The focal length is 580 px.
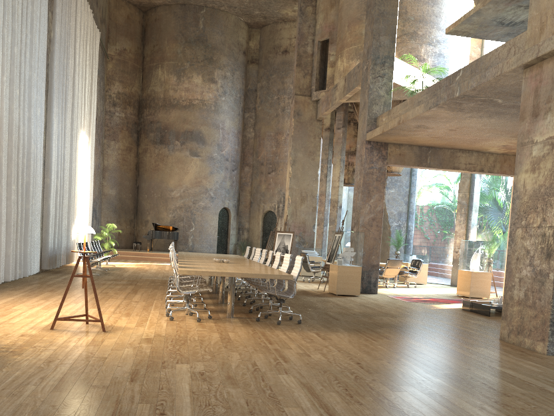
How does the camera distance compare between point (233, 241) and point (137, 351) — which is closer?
point (137, 351)

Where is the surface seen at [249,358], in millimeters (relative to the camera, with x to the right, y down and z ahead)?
(-286, 1564, 5972)

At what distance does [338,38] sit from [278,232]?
663cm

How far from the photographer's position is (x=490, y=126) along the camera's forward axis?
12.3 meters

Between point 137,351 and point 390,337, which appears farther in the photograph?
point 390,337

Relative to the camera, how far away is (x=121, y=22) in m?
27.9

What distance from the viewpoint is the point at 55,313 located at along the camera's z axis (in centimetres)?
835

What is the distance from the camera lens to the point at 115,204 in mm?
27466

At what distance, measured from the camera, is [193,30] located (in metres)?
27.8

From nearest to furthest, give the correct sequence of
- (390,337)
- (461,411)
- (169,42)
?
1. (461,411)
2. (390,337)
3. (169,42)

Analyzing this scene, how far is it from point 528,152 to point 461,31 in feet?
21.1

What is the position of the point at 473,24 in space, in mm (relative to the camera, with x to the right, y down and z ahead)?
(4263, -3949, 13217)

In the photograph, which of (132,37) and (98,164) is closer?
(98,164)

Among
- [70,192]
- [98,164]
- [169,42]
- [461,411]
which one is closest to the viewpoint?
[461,411]

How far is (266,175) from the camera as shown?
95.2 feet

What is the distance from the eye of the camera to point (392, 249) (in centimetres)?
2171

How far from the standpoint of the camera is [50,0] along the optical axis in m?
15.8

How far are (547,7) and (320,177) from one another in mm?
15134

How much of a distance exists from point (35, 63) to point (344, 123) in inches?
428

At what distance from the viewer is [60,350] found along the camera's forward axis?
584 centimetres

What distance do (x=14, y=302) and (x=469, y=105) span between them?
27.7 ft

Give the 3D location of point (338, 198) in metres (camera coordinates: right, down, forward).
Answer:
(2.19, -0.34, 21.04)

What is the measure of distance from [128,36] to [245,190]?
29.0 ft
